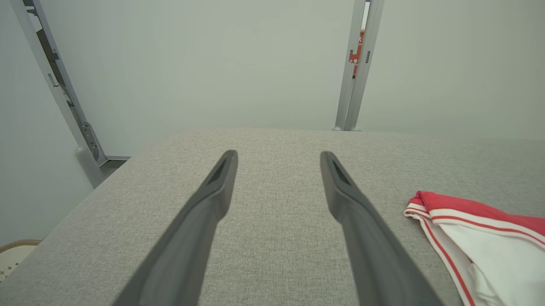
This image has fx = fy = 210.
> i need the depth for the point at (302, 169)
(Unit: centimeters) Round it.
32 centimeters
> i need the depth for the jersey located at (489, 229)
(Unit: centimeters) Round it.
20 centimeters
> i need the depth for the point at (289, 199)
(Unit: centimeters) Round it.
26 centimeters
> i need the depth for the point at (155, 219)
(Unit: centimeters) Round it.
25 centimeters
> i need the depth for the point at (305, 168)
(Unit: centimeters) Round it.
32 centimeters
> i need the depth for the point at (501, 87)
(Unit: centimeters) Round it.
65 centimeters
